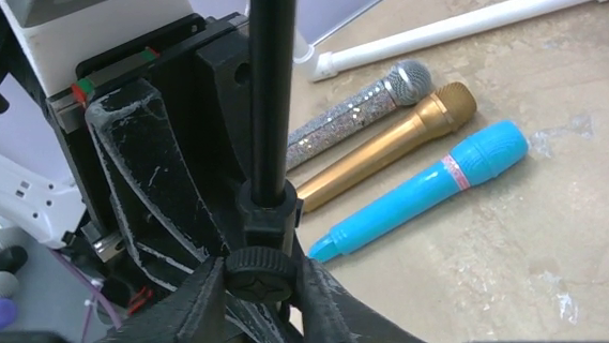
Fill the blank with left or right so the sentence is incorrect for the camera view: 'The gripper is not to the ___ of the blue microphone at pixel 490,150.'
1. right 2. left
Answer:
2. left
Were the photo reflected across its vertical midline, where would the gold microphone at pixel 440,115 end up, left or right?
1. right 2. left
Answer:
2. left
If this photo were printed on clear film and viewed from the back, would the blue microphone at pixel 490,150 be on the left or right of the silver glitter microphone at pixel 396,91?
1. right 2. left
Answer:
2. left
